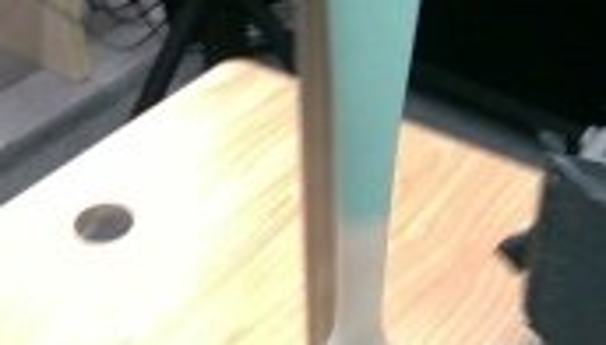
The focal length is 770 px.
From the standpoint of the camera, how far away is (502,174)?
2.067ft

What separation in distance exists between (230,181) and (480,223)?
19.2 cm

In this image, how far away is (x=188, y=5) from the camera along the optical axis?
5.081ft

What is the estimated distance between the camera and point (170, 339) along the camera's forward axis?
0.505 m

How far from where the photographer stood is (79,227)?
58.8 centimetres

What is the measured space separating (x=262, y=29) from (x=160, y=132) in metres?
0.907

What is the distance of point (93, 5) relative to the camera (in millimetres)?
2049

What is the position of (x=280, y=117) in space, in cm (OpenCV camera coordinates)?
(-2.3, -4.9, 69.4)

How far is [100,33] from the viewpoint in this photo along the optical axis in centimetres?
204.3

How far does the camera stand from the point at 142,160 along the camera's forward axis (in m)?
0.651

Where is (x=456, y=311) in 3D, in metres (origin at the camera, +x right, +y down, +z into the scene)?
(0.095, 0.090, 0.525)

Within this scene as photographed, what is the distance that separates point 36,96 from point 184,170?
4.327 feet

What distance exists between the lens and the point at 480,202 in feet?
1.982

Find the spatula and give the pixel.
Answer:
[357,195]

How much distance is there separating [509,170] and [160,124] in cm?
29.5
